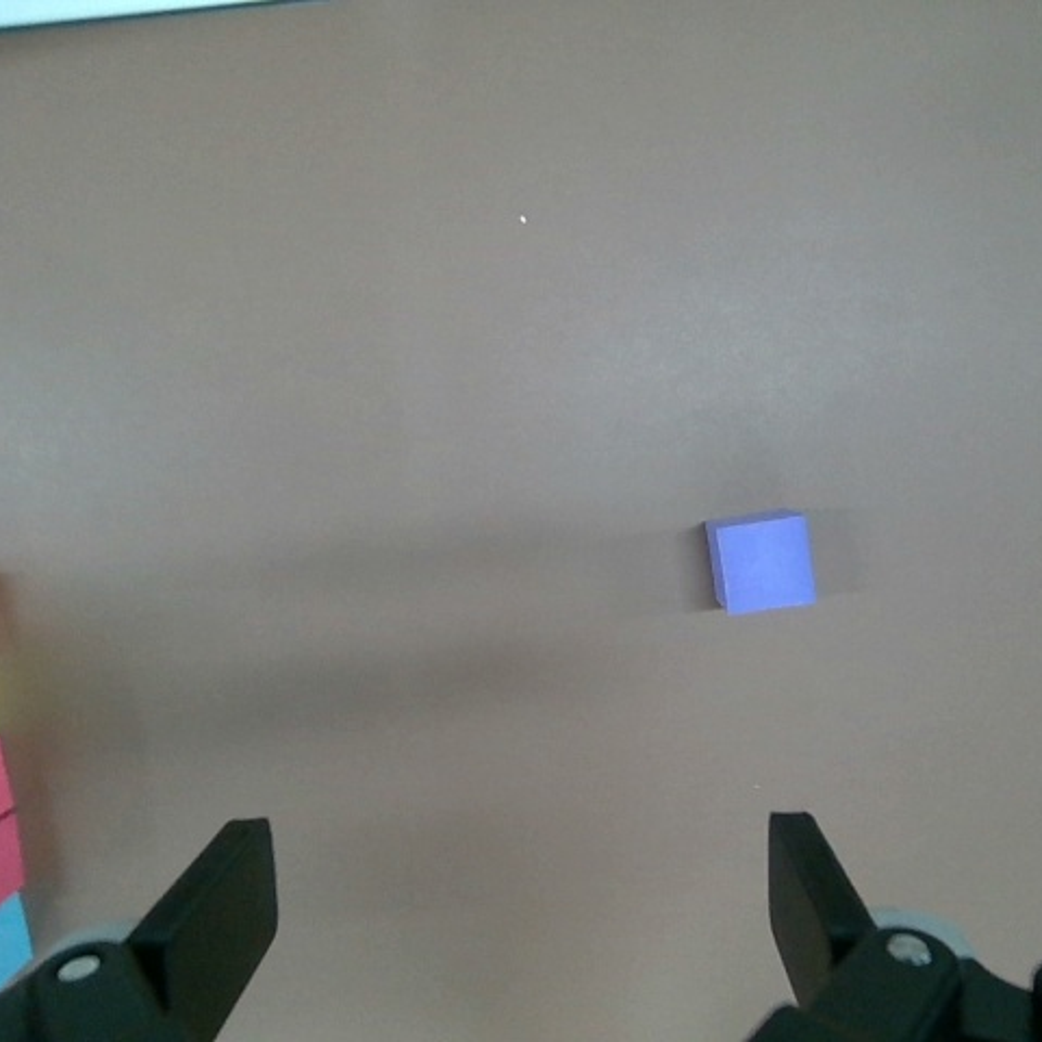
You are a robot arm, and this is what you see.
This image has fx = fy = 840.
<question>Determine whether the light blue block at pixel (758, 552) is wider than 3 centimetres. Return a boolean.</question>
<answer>True</answer>
